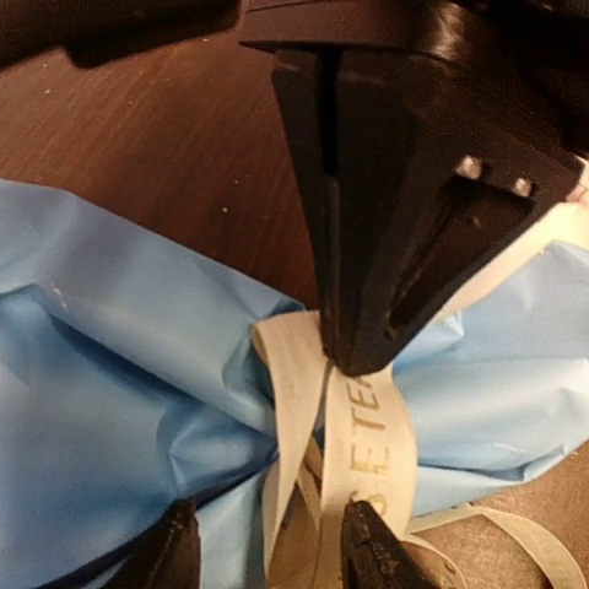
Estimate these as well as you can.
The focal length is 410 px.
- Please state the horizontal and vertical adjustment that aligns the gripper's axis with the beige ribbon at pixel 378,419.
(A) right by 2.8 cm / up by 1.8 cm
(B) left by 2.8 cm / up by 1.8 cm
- A
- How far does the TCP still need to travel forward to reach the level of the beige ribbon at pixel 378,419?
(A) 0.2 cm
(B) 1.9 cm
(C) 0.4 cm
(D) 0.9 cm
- B
